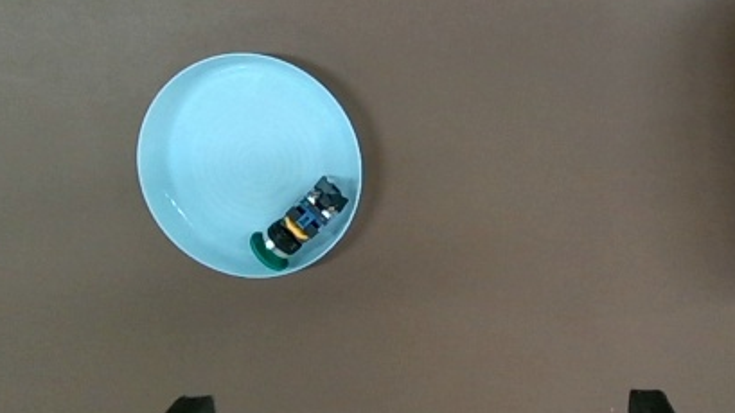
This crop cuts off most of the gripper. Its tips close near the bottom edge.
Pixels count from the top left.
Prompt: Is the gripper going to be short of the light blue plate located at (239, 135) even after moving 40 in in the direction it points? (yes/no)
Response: no

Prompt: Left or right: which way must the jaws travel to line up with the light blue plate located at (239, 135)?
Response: left

